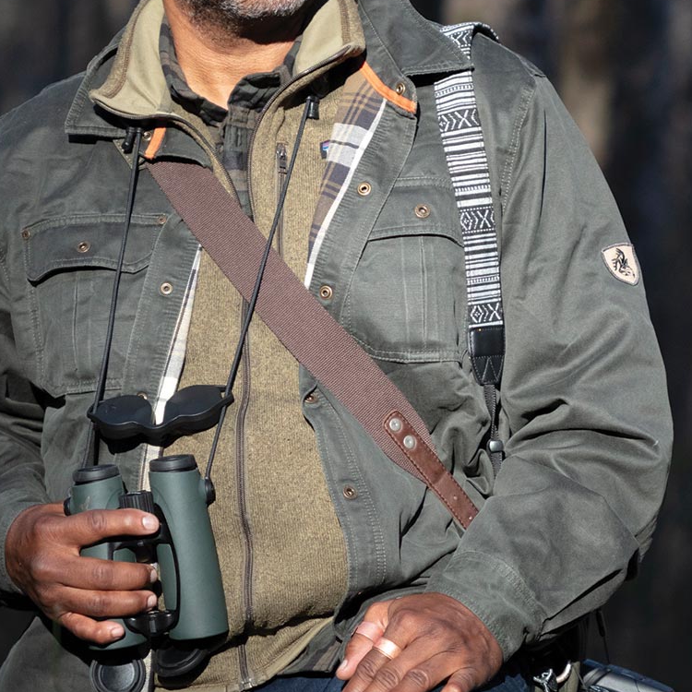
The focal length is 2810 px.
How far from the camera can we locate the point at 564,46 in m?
12.0

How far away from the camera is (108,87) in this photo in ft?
17.5

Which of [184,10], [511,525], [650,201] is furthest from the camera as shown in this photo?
[650,201]

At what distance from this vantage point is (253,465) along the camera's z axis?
15.8 feet

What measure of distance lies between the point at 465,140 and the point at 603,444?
0.64 meters

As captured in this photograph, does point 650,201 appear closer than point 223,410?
No

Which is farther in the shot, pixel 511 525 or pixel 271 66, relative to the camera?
pixel 271 66

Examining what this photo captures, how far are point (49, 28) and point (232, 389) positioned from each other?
2794 centimetres

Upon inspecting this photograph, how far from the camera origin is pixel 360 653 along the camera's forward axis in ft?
14.3

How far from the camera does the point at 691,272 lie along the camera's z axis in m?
25.8

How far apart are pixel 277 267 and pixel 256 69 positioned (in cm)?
71

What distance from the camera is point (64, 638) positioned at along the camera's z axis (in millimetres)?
5112

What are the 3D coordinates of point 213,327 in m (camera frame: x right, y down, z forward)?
(-0.24, -0.03, 4.99)

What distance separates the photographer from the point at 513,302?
4850 millimetres

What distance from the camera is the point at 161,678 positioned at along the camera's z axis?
4.86 metres

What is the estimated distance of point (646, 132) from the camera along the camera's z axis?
21866 millimetres

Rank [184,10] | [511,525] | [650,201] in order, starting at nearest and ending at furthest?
[511,525] < [184,10] < [650,201]

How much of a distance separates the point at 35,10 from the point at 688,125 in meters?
9.59

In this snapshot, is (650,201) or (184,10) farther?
(650,201)

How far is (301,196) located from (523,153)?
0.42 m

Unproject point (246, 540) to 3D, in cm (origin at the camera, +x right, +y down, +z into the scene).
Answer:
(-17, 33, 478)

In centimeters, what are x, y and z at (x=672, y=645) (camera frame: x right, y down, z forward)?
(166, 152, 1435)

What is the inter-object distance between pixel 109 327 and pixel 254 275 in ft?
0.95
